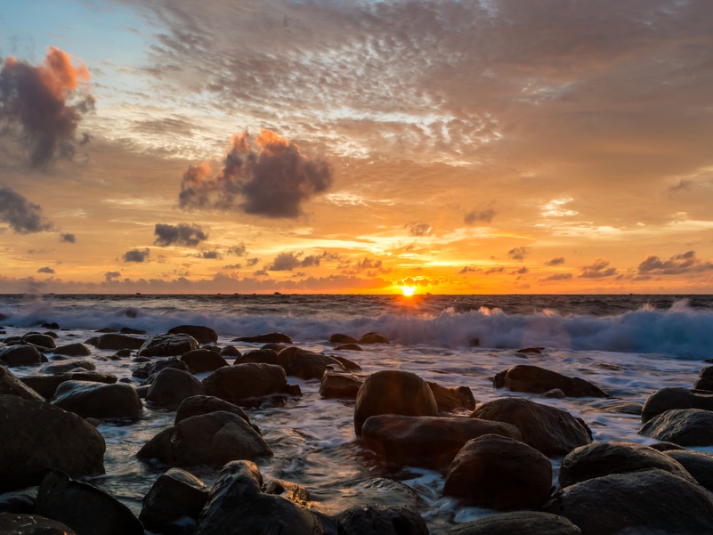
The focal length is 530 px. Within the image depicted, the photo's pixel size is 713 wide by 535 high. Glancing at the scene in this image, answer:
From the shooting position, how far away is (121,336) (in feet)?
45.5

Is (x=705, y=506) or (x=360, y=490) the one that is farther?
(x=360, y=490)

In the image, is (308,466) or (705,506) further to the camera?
(308,466)

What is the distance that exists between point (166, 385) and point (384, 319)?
13.5 metres

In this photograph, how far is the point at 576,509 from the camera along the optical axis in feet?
11.0

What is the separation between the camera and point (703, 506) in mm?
3279

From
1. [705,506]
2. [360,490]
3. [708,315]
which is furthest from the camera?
[708,315]

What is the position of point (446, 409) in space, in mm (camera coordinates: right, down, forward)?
(1143, 1795, 6677)

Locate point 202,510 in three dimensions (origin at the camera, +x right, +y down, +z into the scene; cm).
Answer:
(-90, 143, 317)

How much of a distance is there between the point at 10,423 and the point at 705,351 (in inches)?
639

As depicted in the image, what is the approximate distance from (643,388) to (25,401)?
8.76 m

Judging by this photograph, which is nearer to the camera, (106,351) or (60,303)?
(106,351)

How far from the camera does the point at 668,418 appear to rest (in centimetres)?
550

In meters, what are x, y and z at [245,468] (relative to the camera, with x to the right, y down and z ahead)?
(-0.72, 1.31, 3.50)

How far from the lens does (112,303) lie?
149 ft

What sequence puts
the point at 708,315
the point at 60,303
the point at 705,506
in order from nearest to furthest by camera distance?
the point at 705,506, the point at 708,315, the point at 60,303

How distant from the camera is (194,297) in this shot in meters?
74.5

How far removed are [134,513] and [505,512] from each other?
2.43m

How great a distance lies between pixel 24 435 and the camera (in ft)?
12.9

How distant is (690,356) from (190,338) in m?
13.1

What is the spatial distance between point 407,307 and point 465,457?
93.7 feet

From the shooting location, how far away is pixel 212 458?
4.51 metres

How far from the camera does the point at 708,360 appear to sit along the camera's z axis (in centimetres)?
1279
